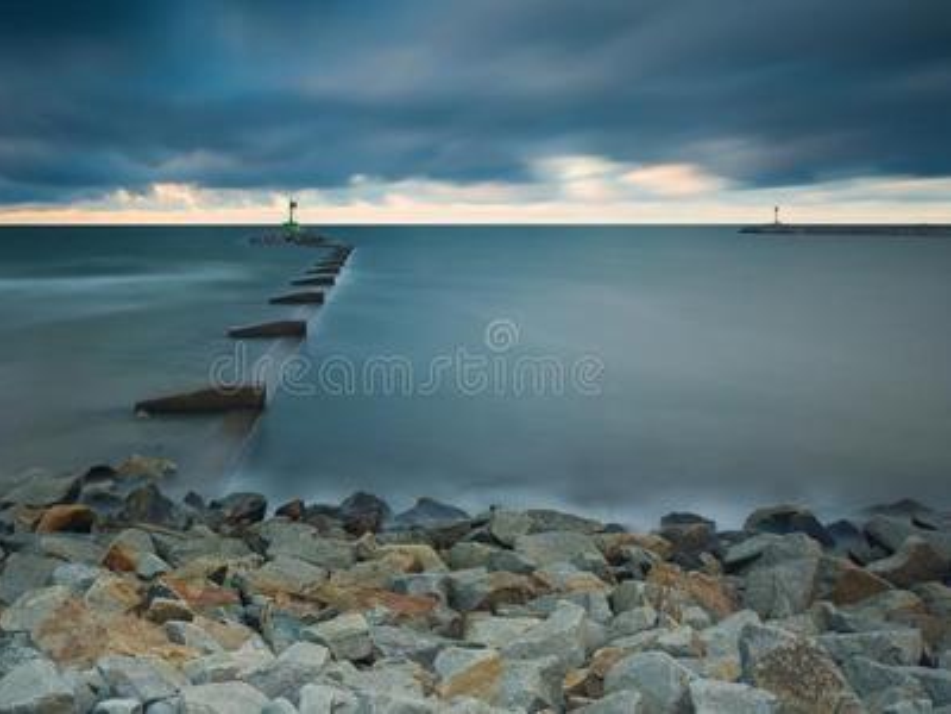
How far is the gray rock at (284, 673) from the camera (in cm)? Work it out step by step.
Edges: (264, 693), (325, 646)
Actual size ≈ 21.1 cm
Size in the image = √((325 - 264)² + (693 - 646)²) = 77 px
Focal length ≈ 960 px
Distance from the camera = focal length · actual size / size in the image = 960 · 21.1 / 77 = 263.1 cm
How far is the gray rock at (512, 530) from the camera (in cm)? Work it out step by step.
Edges: (487, 525), (531, 525)
Actual size ≈ 21.4 cm
Size in the image = 531 - 487 = 44 px
Distance from the camera = focal length · actual size / size in the image = 960 · 21.4 / 44 = 466.9 cm
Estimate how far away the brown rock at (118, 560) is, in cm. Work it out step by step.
Edges: (101, 561), (135, 561)
Actual size ≈ 13.9 cm
Size in the image = 135 - 101 = 34 px
Distance from the camera = focal length · actual size / size in the image = 960 · 13.9 / 34 = 392.5 cm
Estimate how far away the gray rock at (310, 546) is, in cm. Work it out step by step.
Edges: (267, 536), (355, 555)
Actual size ≈ 39.7 cm
Size in the image = √((355 - 267)² + (555 - 536)²) = 90 px
Distance from the camera = focal length · actual size / size in the image = 960 · 39.7 / 90 = 423.5 cm
